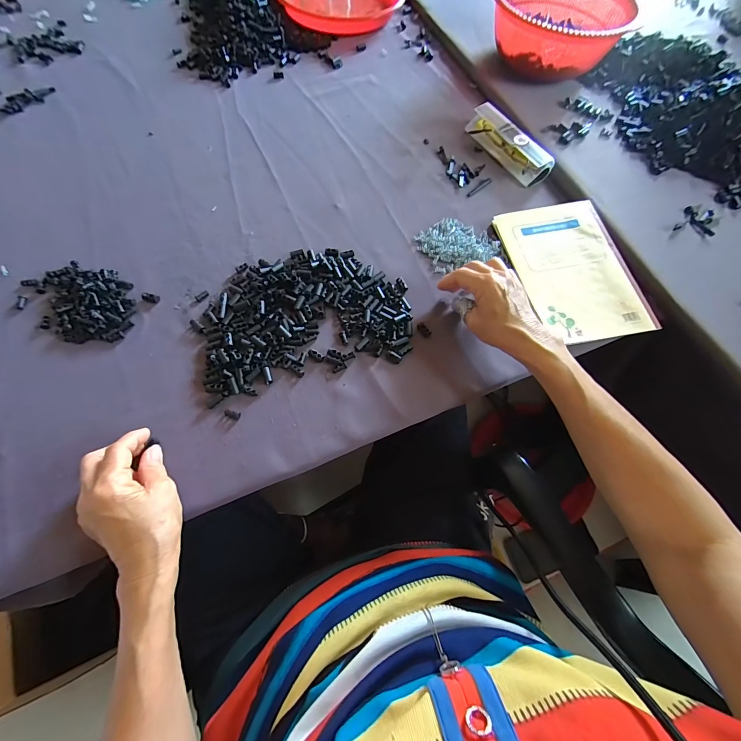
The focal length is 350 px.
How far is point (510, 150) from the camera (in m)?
0.521
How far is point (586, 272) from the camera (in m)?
0.445
